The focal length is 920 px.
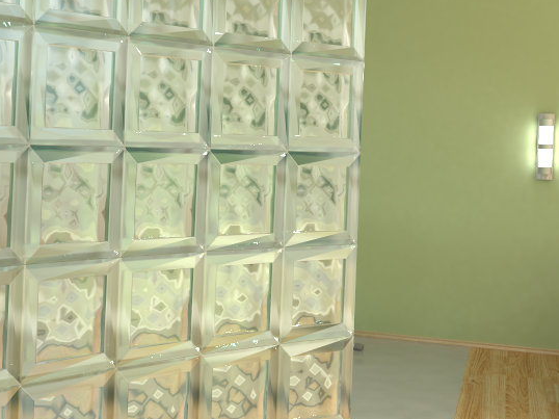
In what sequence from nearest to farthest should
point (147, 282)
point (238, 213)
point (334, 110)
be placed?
point (147, 282) → point (238, 213) → point (334, 110)

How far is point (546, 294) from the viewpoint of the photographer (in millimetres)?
8332

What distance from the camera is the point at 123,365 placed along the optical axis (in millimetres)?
1695

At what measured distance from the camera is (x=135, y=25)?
164cm

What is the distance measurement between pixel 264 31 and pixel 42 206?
0.60 m

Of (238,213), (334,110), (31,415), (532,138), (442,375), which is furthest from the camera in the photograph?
(532,138)

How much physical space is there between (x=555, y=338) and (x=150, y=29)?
7329 millimetres

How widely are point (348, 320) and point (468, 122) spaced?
6.61 meters

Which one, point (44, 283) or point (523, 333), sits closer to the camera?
point (44, 283)

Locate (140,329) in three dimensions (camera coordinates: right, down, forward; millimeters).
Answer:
(-257, 220, 1719)

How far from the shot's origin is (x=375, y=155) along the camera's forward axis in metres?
8.61

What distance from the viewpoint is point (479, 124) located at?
27.5ft

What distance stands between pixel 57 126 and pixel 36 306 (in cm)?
31

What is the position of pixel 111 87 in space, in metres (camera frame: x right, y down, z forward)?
(-0.30, -0.22, 1.63)

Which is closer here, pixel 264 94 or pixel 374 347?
pixel 264 94

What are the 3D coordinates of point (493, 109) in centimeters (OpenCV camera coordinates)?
(192, -90, 833)

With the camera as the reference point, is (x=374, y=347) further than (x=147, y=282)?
Yes

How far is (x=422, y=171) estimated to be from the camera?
852cm

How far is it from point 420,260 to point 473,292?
21.4 inches

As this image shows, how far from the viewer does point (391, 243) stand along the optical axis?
28.3ft

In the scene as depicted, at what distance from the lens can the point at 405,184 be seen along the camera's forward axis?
857 centimetres

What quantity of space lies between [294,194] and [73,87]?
21.9 inches

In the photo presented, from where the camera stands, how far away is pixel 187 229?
177 centimetres
